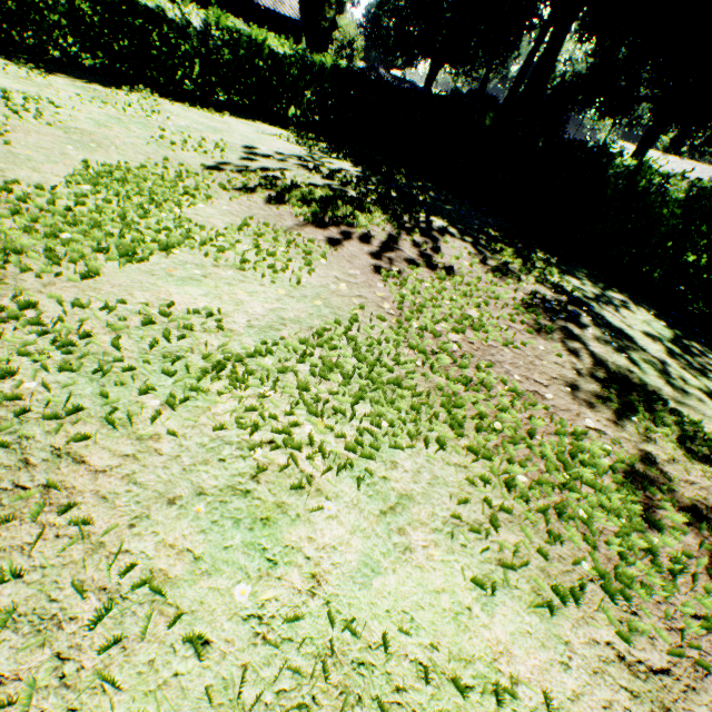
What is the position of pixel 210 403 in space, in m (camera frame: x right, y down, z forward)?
(-1.02, 0.33, 2.50)

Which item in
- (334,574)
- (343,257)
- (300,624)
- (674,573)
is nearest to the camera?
(300,624)

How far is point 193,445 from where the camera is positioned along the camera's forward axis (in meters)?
2.23

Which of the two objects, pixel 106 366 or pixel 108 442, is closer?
pixel 108 442

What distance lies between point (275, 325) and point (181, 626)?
2.35 meters

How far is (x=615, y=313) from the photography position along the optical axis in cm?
631

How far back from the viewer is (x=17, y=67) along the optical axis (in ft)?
28.0

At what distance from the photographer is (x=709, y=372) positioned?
5.31m

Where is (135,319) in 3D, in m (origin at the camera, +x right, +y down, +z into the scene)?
(-1.78, -0.29, 2.87)

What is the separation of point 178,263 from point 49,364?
5.96 feet

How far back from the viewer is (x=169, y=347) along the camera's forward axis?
276 cm

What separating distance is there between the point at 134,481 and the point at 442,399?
7.68ft

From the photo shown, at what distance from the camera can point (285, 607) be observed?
1.73m

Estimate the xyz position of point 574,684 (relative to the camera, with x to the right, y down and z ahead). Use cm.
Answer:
(109, 163, 177)

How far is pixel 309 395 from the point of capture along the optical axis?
9.25ft

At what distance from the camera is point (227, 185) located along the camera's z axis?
6.39 metres

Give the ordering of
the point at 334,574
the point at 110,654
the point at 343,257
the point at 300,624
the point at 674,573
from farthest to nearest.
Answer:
1. the point at 343,257
2. the point at 674,573
3. the point at 334,574
4. the point at 300,624
5. the point at 110,654

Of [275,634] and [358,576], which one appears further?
[358,576]

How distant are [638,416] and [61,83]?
1356 cm

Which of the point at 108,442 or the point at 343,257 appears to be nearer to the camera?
the point at 108,442

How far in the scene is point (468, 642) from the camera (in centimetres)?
181

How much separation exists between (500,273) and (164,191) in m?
5.51

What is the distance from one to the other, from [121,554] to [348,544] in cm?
114
